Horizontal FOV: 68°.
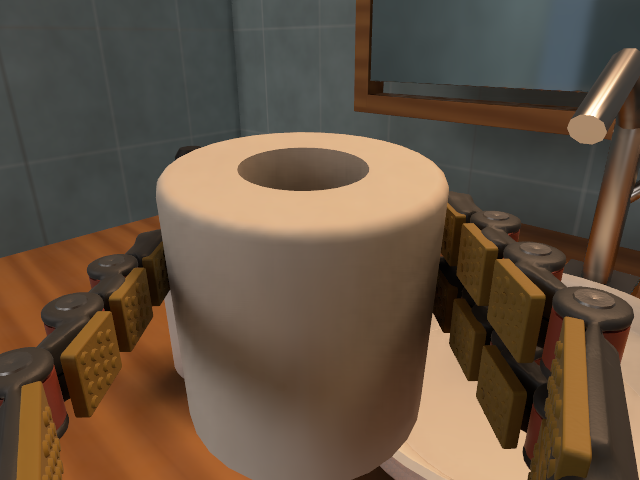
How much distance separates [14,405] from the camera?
0.298 ft

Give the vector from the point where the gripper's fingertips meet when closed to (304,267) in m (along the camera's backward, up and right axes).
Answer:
(0.048, 0.002, 0.002)

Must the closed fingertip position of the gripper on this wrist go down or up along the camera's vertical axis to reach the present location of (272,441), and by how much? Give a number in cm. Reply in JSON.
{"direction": "down", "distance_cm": 5.5}

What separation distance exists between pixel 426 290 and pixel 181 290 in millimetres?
76

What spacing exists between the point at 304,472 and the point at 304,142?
0.121m

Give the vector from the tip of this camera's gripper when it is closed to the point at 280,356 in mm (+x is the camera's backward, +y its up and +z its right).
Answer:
(35, -24, -5)

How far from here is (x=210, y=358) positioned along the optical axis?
14.6 cm

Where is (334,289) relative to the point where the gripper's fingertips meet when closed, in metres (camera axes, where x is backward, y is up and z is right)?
(0.044, -0.004, 0.010)

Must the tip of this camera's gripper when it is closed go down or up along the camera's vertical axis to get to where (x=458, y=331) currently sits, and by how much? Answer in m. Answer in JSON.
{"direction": "down", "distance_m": 0.019}

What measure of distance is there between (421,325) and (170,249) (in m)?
0.082

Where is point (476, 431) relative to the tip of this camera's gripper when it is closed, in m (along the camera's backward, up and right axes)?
(-0.169, -0.127, 0.117)

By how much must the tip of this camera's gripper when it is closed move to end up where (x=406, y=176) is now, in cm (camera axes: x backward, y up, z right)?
(1.5, 3.0, 3.4)

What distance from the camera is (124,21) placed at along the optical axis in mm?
1607

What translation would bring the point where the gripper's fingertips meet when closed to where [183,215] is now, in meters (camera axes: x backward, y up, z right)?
(0.040, 0.016, -0.031)

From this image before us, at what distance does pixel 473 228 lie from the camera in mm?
140

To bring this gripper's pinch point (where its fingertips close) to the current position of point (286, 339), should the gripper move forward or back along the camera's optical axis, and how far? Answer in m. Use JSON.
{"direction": "back", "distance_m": 0.037}

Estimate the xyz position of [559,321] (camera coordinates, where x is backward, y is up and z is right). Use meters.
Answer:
(-0.098, -0.017, 0.050)

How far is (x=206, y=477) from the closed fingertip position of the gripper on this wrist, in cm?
22.3

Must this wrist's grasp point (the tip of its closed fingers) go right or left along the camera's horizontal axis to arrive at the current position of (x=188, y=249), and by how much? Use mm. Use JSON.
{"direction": "left", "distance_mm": 31}

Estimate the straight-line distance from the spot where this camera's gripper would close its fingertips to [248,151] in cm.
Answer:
4.8
